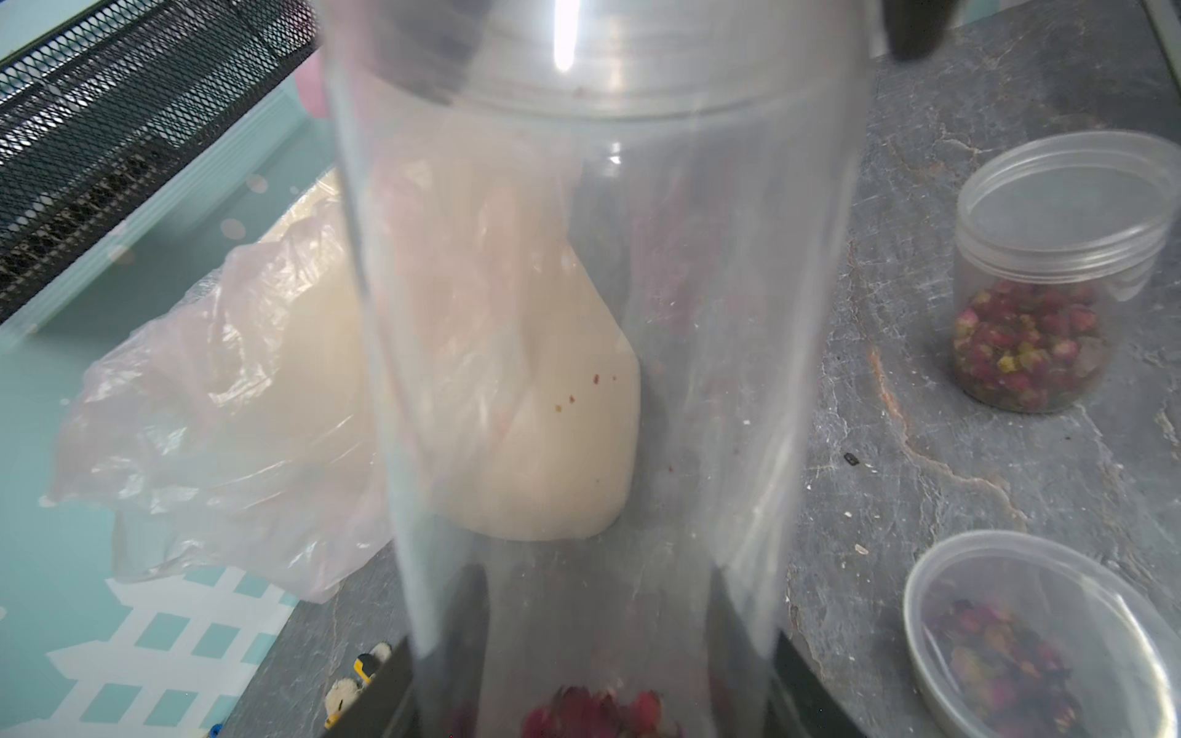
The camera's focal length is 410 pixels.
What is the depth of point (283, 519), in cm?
14.2
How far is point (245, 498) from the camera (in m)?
0.13
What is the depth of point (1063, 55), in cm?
35.5
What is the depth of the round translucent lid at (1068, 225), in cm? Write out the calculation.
Physical span ≈ 6.1 cm
Edge pixels: (1068, 134), (1068, 281)
Span in the image = 281 − 134 = 147 px
Distance = focal length × physical span / span in the image = 410 × 6.1 / 147 = 17.0 cm
